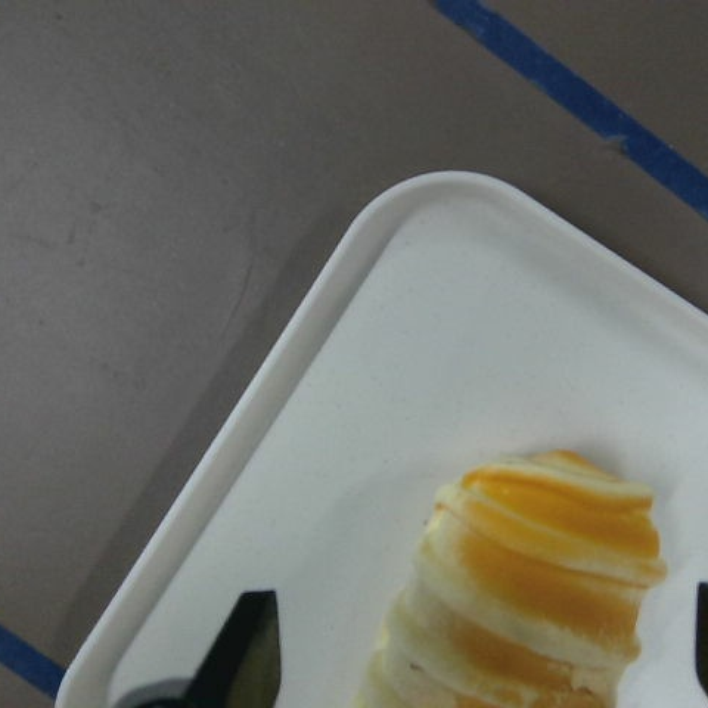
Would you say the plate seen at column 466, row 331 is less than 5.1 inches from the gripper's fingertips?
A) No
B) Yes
B
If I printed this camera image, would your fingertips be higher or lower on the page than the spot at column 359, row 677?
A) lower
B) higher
B
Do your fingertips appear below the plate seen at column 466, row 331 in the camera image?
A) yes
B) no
A
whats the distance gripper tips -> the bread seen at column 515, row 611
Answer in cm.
1.3 centimetres
